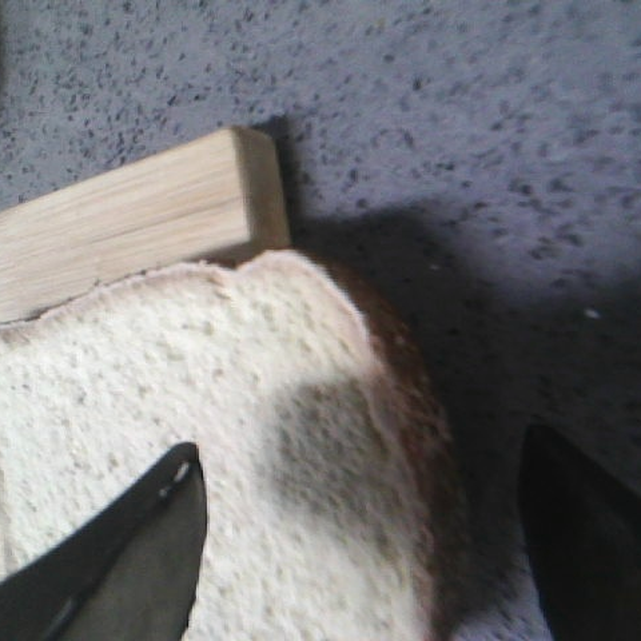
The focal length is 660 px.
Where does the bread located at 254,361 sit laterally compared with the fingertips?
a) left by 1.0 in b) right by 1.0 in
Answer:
a
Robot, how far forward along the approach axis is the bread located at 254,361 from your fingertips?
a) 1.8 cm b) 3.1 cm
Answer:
b
